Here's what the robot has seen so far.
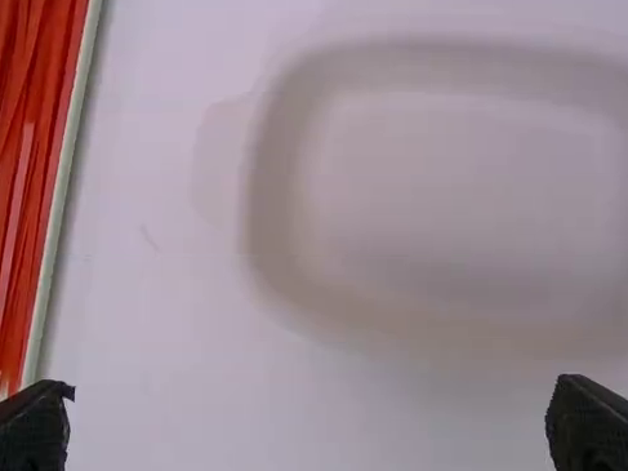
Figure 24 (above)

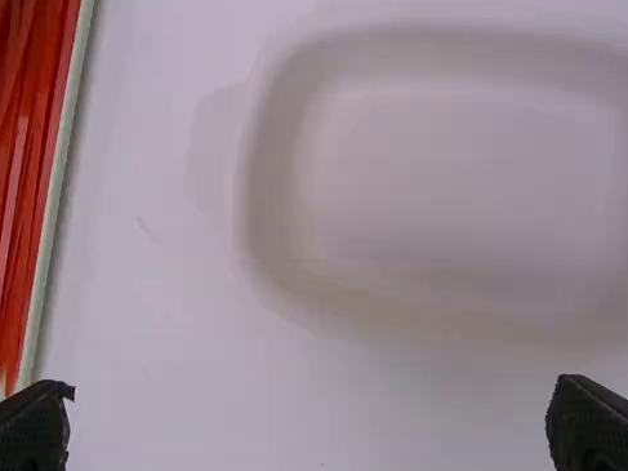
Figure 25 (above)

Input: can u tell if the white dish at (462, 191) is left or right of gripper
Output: Right!
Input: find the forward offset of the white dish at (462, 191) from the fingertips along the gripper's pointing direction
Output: That'd be 15.7 cm.
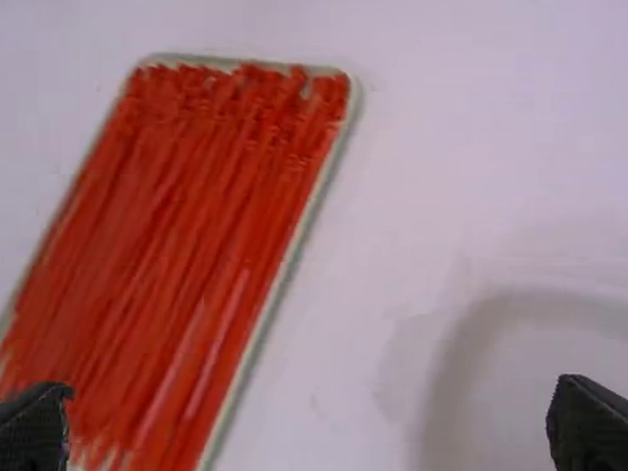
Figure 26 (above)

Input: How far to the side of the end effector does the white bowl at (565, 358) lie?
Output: Around 13.9 cm to the right.
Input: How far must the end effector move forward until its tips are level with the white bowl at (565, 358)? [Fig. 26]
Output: Estimated 14.4 cm.
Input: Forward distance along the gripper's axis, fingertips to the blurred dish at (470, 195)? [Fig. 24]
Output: Around 15.6 cm forward.
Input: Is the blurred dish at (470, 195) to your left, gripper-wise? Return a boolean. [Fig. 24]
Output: False
